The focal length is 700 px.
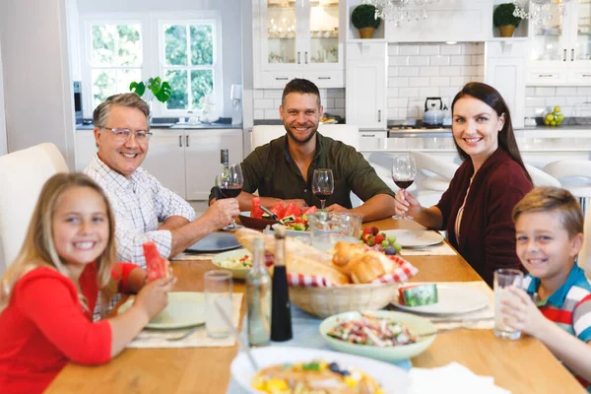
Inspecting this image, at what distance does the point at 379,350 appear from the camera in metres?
1.28

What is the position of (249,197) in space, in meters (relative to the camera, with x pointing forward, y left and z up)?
(3.00, 0.20, 0.00)

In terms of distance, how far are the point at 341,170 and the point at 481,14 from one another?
160 inches

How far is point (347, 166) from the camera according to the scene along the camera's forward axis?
3211mm

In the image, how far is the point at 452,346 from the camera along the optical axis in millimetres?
1416

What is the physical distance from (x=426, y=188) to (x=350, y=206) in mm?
819

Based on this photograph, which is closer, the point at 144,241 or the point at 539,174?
the point at 144,241

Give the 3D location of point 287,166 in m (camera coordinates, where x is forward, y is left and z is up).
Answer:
(3.25, 0.04, 0.14)

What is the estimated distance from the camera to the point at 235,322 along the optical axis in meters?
1.54

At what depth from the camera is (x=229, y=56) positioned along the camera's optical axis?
24.4 feet

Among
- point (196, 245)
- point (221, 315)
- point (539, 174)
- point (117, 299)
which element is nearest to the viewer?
point (221, 315)

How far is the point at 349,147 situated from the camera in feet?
10.8

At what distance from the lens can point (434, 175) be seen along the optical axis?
3.87m

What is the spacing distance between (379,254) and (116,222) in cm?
87

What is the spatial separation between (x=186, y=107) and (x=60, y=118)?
4.33m

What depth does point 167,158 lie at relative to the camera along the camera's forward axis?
265 inches

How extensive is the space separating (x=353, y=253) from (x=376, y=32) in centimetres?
554

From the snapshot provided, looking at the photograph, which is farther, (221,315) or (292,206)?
(292,206)

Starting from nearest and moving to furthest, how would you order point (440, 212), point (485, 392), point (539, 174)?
point (485, 392) < point (440, 212) < point (539, 174)

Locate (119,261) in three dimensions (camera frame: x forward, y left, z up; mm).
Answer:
(2012, 506, -186)

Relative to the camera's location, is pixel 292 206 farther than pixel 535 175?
No

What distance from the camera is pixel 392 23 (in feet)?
21.7

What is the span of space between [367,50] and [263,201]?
13.6 ft
